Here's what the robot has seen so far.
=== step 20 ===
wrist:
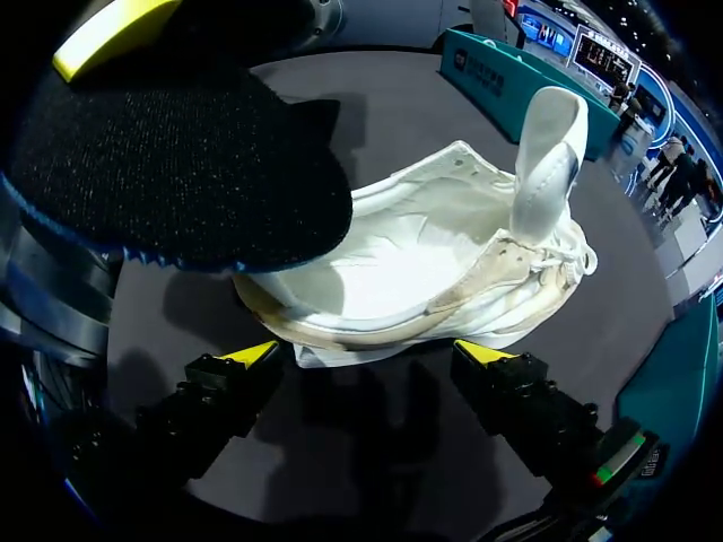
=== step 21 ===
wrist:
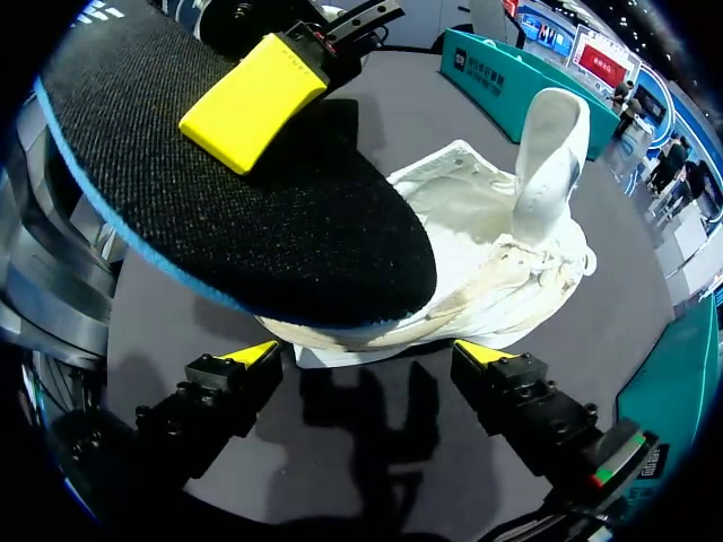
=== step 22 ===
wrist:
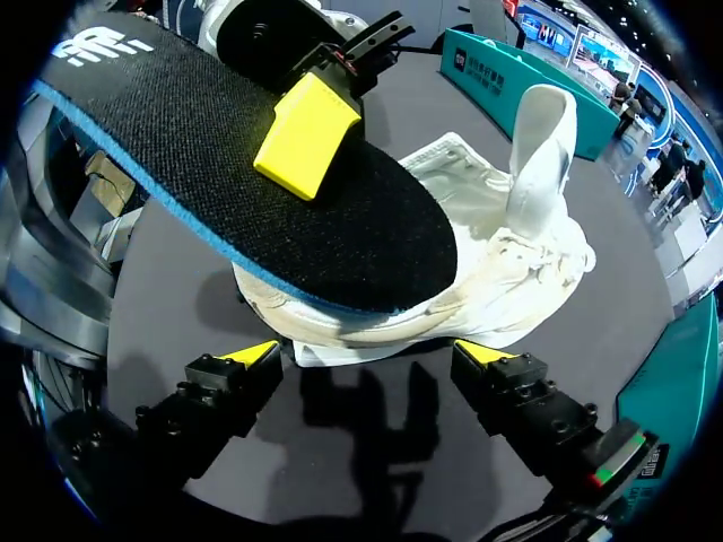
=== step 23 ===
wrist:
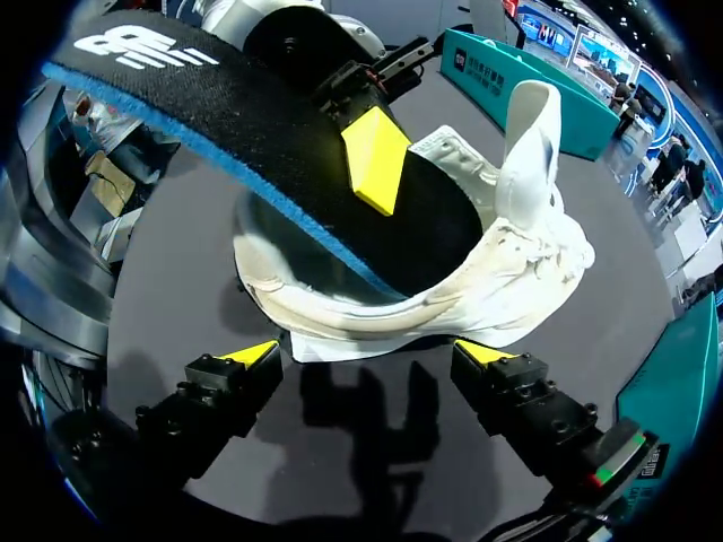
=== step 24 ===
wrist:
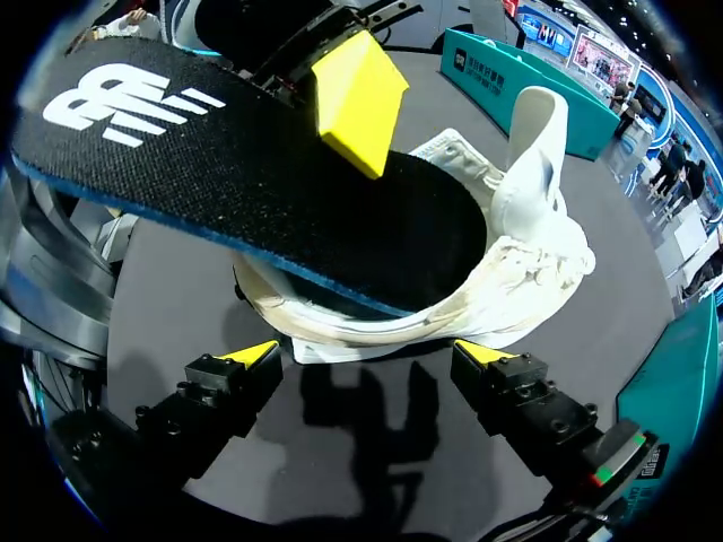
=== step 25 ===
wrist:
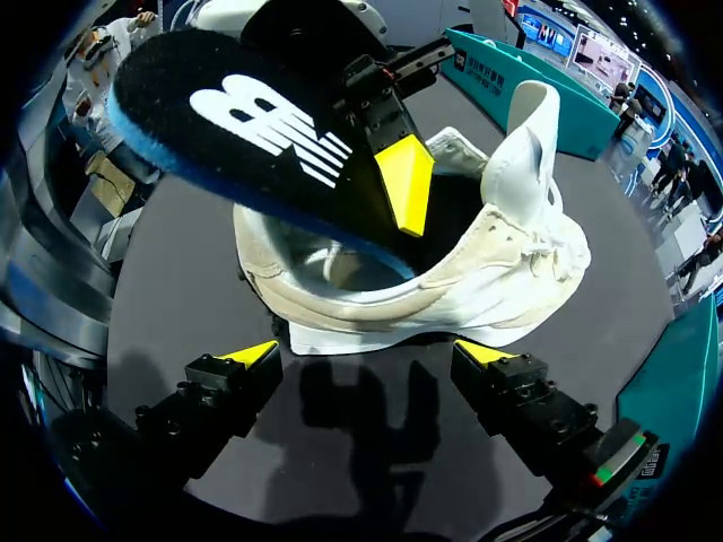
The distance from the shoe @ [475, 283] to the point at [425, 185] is 5.2 centimetres.
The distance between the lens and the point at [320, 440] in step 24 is 13.8 centimetres.
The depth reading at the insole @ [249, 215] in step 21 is 4.8 centimetres.
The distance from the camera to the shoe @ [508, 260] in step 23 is 9.3 centimetres.
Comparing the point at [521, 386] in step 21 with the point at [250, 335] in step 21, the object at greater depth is the point at [250, 335] in step 21.
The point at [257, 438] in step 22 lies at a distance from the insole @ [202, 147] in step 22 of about 19.6 centimetres.
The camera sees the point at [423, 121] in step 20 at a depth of 32.6 centimetres.
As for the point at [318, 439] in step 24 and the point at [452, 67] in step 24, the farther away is the point at [452, 67] in step 24.
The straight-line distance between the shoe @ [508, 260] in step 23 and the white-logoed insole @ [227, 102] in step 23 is 12.0 centimetres.
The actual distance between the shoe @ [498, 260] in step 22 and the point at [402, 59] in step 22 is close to 76.5 centimetres.
